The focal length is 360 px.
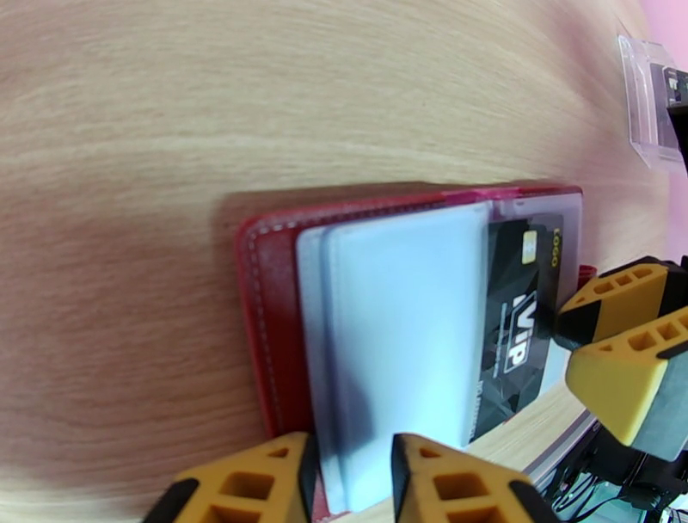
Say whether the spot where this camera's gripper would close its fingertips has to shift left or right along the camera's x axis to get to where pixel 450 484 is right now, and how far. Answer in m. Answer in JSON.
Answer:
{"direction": "right", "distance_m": 0.021}

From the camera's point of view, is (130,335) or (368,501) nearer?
(130,335)

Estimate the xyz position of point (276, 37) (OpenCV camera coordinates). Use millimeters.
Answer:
(-16, -53, 69)

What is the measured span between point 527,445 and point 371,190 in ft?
0.64

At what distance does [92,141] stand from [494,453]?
20.8cm

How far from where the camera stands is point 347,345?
0.09 m

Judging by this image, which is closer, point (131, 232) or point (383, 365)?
point (131, 232)

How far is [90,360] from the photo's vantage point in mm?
62

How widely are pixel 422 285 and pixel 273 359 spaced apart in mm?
42

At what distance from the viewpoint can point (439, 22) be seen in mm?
91

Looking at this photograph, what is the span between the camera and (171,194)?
0.07 m

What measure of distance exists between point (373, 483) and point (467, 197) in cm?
9.5

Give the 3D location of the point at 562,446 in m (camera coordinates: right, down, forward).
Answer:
(0.187, 0.154, 0.241)

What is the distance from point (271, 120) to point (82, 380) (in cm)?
7.3

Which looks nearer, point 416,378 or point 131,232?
point 131,232

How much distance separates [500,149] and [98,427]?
0.487 ft

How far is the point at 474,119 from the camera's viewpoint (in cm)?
10.5

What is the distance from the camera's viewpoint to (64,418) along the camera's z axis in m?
0.06

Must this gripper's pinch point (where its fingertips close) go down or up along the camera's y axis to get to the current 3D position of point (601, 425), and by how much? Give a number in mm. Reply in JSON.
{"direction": "down", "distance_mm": 123}

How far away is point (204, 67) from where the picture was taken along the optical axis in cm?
6.3

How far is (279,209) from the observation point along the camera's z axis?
79 mm

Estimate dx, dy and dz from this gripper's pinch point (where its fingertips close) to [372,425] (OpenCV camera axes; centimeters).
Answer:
(0.5, -0.4, 0.6)

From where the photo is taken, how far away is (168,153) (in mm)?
64

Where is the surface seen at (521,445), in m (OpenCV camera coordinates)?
(0.105, 0.106, 0.179)

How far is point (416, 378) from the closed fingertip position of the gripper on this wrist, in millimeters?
26
